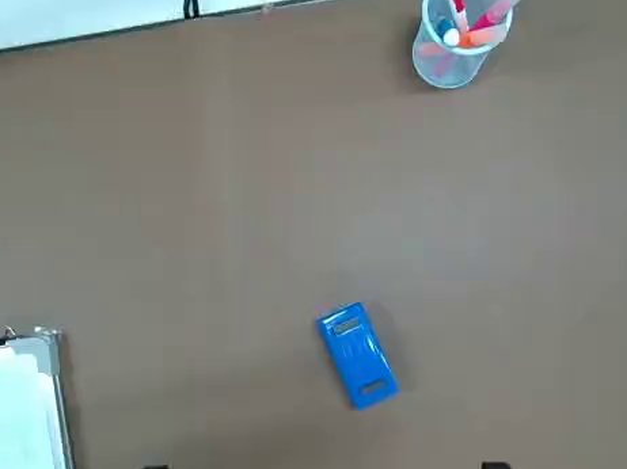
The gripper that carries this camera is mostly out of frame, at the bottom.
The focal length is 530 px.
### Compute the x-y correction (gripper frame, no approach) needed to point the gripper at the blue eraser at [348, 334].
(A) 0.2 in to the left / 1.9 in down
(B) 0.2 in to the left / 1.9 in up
(A)

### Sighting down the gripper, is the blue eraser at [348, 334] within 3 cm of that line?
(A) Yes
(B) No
(B)

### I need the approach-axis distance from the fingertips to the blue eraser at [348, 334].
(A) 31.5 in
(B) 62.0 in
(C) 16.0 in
(C)

